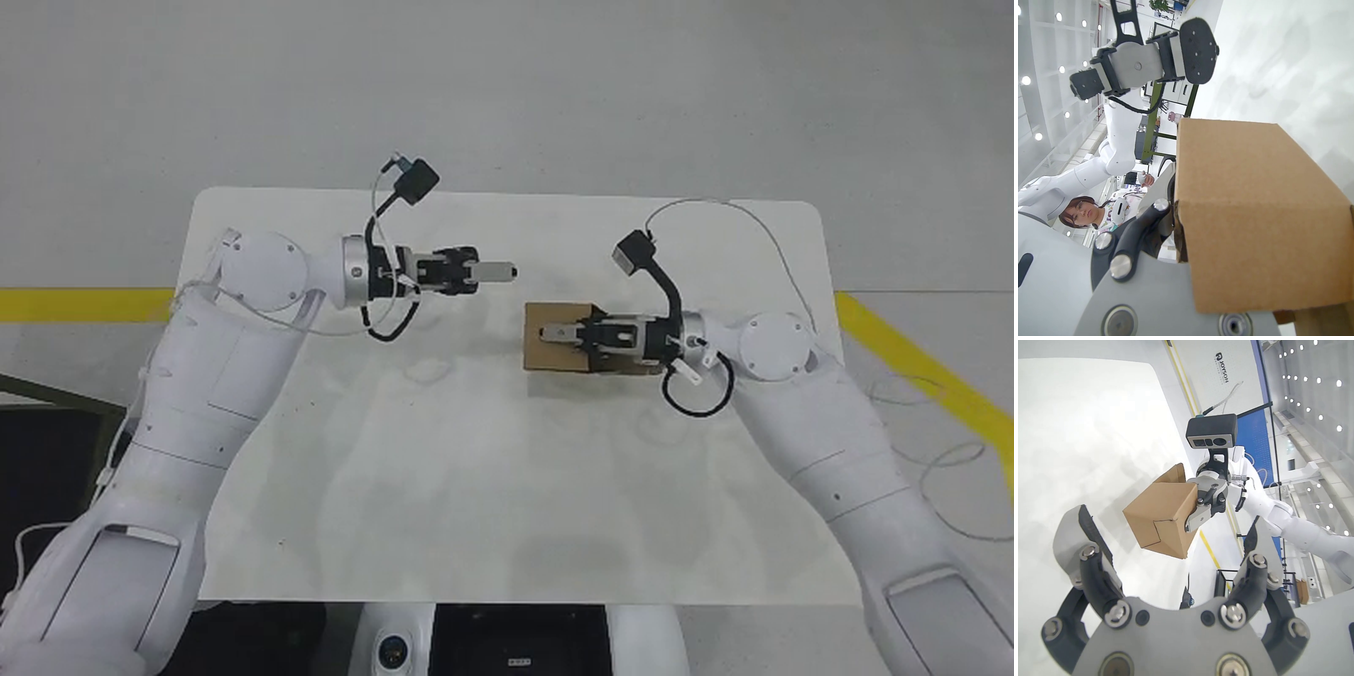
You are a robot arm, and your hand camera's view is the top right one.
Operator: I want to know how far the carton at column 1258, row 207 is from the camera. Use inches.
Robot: Approx. 2.4 in
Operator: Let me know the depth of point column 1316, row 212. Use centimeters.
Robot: Approx. 6.2 cm
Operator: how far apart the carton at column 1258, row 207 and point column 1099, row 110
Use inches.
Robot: Approx. 297.4 in
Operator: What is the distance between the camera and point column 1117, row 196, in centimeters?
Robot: Approx. 103.1 cm
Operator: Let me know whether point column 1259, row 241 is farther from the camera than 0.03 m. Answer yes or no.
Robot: Yes
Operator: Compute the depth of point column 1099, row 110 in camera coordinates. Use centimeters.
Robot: Approx. 619.6 cm
